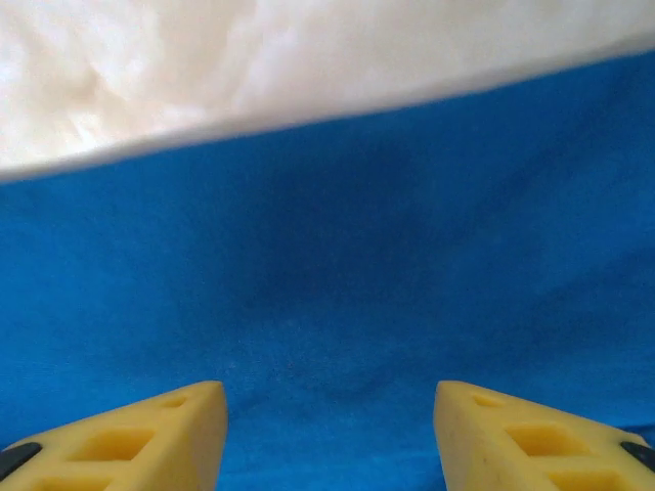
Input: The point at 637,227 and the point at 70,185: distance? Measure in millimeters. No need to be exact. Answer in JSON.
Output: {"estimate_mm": 179}
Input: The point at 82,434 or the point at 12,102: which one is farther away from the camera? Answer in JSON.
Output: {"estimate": "point at 12,102"}
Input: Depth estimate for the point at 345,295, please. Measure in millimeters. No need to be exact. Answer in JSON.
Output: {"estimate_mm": 128}
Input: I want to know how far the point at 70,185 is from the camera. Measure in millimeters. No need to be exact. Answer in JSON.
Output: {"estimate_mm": 127}
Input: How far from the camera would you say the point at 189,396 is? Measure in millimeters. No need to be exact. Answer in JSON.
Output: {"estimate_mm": 81}
